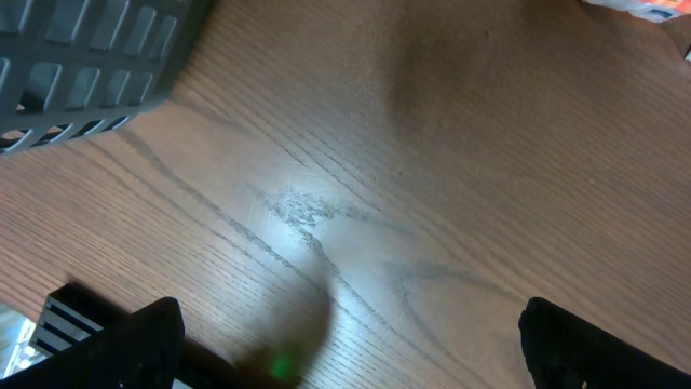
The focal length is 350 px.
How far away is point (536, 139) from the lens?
9.34 inches

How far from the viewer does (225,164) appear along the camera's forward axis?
26.7cm

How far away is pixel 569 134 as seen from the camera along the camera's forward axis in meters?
0.23

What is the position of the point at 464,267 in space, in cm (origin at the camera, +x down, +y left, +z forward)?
(5.4, -8.8, 26.3)

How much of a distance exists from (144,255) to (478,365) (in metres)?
0.29

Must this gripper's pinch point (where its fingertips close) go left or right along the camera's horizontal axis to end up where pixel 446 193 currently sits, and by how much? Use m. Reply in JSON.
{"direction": "right", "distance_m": 0.072}

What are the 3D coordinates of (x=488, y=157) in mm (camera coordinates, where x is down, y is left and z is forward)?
(-26, -98, 243)

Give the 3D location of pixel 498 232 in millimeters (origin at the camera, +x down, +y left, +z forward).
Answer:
(27, -109, 255)

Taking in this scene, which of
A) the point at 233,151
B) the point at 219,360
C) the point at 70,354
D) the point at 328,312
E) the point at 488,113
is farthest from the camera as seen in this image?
the point at 219,360

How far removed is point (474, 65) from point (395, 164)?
8.4cm

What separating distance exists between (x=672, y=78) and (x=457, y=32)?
138 mm

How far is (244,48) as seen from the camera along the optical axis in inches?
9.65

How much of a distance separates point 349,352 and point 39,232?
287mm

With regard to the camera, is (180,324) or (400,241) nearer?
(180,324)

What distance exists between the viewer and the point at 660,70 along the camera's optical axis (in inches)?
8.65

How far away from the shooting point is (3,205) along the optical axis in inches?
11.75

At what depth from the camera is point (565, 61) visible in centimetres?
22.4

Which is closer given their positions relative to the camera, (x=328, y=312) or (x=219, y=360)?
(x=328, y=312)

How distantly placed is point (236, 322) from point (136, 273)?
0.315 feet

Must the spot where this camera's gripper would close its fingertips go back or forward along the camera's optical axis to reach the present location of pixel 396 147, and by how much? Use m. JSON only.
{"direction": "forward", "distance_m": 0.154}

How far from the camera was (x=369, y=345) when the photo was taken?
0.29 metres

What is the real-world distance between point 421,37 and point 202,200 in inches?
7.92

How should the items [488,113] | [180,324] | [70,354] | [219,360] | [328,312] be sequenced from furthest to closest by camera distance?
[219,360]
[328,312]
[488,113]
[180,324]
[70,354]

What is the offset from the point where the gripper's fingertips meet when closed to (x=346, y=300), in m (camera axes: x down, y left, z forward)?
(0.051, 0.001, 0.186)

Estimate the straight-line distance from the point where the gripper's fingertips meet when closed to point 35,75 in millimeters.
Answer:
154

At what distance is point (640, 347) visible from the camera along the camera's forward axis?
0.26 meters

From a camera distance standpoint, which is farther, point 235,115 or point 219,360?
point 219,360
